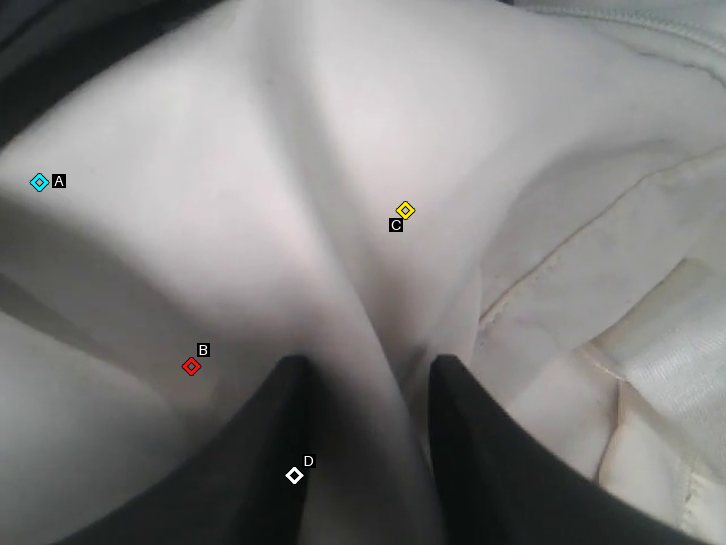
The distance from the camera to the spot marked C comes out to 13 cm.
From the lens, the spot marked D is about 10 cm away.
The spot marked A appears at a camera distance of 11 cm.
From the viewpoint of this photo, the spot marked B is 12 cm away.
